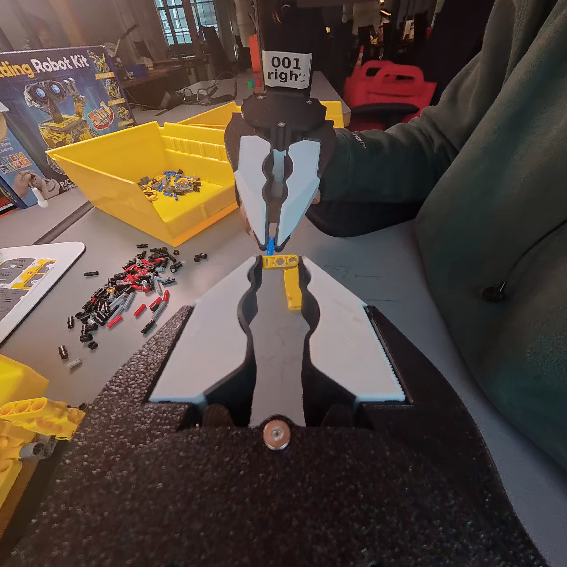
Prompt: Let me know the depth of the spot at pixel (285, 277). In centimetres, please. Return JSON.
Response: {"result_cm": 28.4}

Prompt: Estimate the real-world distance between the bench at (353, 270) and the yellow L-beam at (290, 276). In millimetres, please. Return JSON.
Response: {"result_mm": 79}

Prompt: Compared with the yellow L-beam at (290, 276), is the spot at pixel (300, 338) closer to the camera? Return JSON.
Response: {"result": true}

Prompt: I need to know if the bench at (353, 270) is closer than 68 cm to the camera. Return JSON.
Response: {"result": true}

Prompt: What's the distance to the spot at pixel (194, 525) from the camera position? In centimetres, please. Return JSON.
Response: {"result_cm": 4.0}

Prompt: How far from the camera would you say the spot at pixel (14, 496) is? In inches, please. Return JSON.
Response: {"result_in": 5.5}

